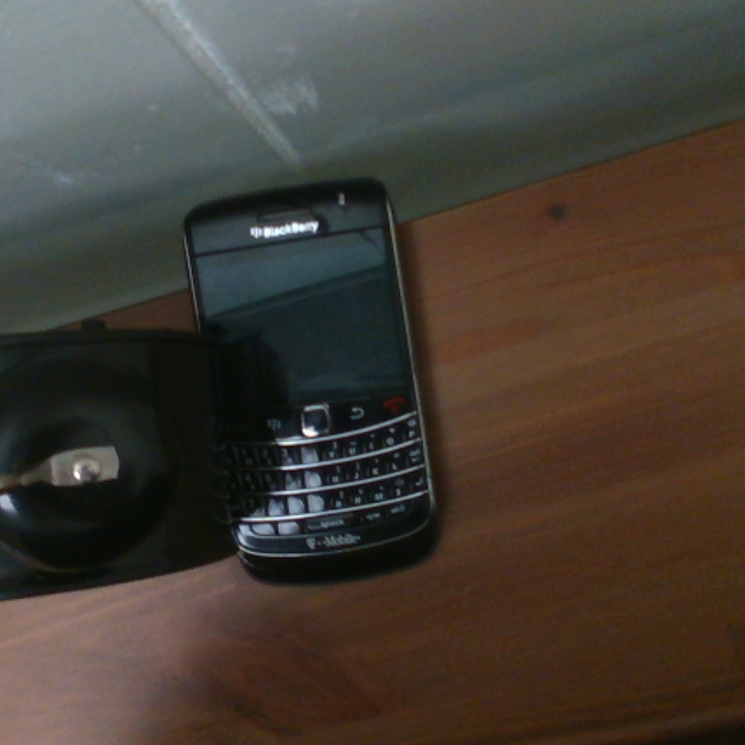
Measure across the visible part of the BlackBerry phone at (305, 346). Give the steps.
Real size ≈ 10.6 cm
Opposite edges: (282, 190), (340, 578)
Size in pixels = √((340 − 282)² + (578 − 190)²) = 392 px
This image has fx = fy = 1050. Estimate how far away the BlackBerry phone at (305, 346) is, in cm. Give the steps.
Depth = focal length × real size / size in pixels = 1050 × 10.6 / 392 = 28.4 cm
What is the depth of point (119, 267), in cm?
39.6
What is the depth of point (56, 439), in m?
0.189
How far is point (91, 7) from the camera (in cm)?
16.1
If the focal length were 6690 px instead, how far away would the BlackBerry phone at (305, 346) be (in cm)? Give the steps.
Depth = focal length × real size / size in pixels = 6690 × 10.6 / 392 = 180.9 cm
